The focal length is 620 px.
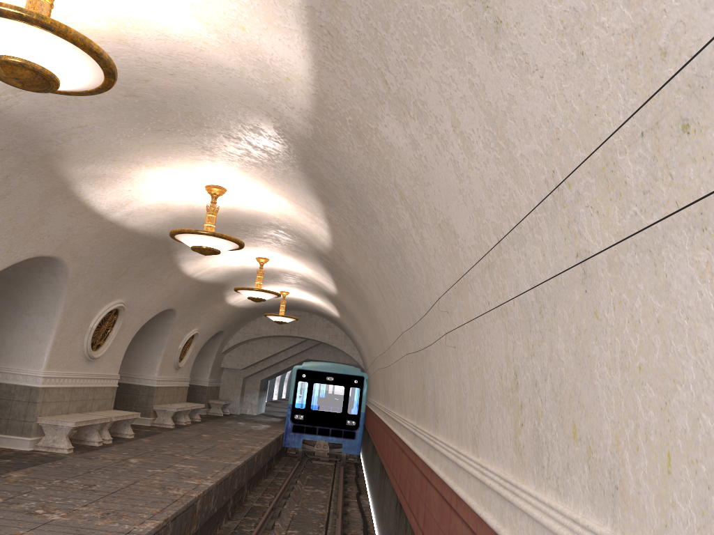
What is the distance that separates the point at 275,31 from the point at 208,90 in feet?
5.88

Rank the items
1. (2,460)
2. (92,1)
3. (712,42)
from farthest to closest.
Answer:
(2,460), (92,1), (712,42)

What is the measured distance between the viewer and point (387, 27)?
2.76m

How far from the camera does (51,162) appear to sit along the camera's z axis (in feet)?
22.4

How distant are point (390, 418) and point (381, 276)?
3.63 meters

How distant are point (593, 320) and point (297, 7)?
250 cm

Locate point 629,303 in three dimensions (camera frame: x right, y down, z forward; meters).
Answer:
(0.68, 0.09, 1.54)

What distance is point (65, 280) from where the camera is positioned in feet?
31.1

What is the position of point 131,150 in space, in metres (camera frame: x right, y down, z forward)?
(-2.60, -1.35, 7.12)

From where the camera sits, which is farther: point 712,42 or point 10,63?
point 10,63

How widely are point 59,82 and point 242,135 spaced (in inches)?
107

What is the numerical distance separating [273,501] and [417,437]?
6.81 meters

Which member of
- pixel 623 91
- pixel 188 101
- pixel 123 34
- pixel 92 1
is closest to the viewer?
pixel 623 91

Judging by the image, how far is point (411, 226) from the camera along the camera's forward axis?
4.37 meters

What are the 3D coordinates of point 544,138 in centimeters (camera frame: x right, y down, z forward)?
(57, -39, 187)

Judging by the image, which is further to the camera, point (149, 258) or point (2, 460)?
point (149, 258)

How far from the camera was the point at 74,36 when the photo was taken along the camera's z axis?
3.40 m

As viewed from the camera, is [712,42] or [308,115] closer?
[712,42]

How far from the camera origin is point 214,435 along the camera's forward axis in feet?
49.5

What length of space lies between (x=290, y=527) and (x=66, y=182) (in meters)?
7.45

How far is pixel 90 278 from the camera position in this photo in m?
10.1

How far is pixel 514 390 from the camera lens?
8.72ft

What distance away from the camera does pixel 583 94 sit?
157cm
